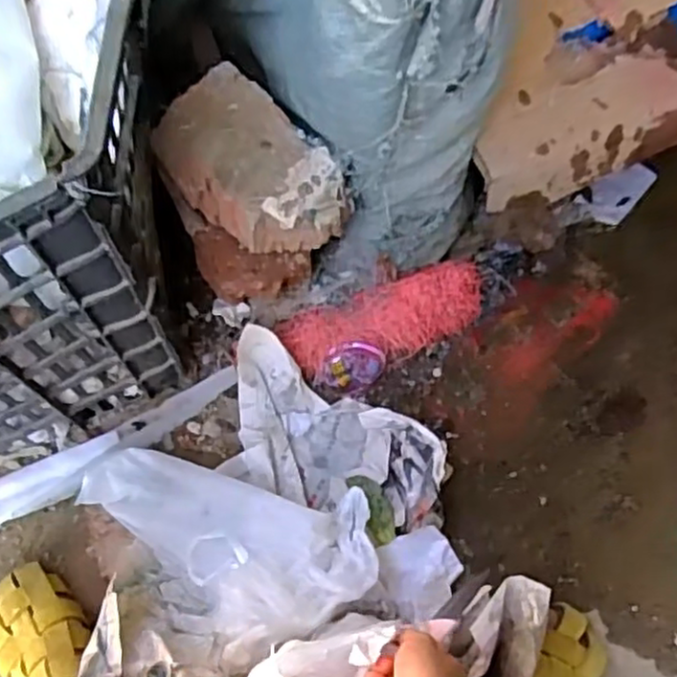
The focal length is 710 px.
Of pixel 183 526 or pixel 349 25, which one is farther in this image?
pixel 183 526

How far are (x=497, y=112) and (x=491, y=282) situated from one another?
179mm

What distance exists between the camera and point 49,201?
49.9 cm

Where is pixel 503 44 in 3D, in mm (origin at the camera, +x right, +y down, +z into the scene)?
(121, -207, 618)

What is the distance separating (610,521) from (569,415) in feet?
0.407

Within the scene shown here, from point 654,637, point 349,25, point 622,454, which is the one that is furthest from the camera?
point 622,454

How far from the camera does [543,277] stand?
86.1 centimetres

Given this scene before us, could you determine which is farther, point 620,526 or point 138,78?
point 620,526

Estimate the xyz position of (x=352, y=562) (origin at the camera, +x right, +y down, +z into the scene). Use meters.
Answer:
(0.014, 0.225, 0.673)

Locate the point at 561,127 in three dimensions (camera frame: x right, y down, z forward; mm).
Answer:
(207, -183, 758)

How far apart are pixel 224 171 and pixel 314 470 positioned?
1.006 feet

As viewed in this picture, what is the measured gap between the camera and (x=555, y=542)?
2.434ft

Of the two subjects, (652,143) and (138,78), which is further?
(652,143)

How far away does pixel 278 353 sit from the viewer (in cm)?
76.0

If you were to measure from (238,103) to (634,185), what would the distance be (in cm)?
45.8

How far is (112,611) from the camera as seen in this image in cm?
62.2

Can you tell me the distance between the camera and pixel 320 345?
0.788 meters

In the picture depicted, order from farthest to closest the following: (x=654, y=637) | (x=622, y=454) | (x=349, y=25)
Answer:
(x=622, y=454) → (x=654, y=637) → (x=349, y=25)

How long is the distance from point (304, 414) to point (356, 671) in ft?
0.991

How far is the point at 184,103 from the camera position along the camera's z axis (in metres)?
0.746

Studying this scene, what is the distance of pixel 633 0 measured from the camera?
0.821 metres

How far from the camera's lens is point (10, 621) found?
662 mm

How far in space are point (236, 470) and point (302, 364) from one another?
0.137 metres
